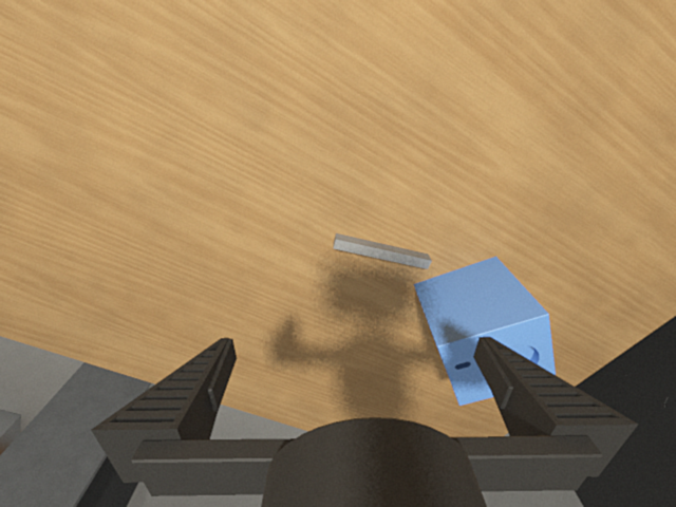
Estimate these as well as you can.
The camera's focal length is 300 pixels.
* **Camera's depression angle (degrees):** 61°
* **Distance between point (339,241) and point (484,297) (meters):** 0.115 metres
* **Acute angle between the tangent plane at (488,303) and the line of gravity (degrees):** 0°
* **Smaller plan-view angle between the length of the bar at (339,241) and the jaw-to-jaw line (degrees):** 14°
